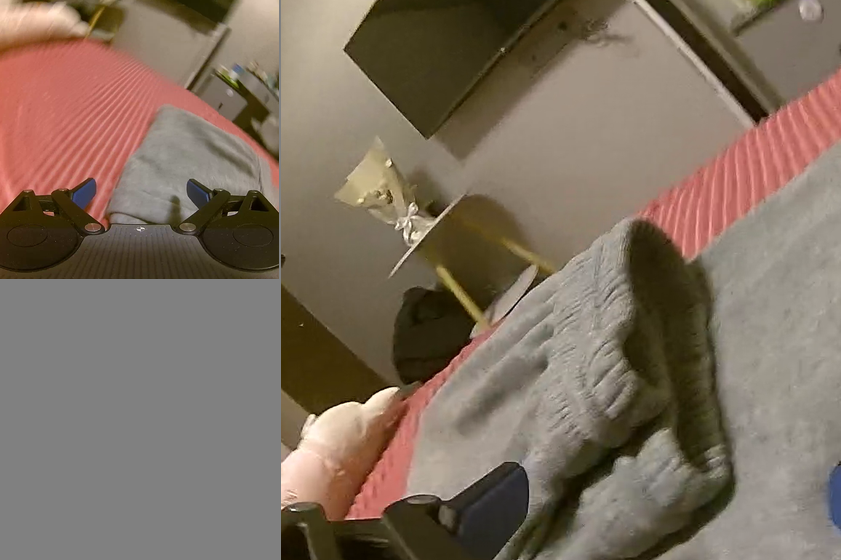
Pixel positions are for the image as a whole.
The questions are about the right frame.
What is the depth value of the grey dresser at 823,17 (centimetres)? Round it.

roughly 118 centimetres

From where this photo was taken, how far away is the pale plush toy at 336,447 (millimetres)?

roughly 766 millimetres

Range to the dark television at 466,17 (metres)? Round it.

roughly 1.87 metres

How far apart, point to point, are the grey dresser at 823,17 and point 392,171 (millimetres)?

roughly 1693 millimetres

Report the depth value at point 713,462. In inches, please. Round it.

roughly 7 inches

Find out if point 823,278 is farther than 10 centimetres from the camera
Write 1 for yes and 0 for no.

1

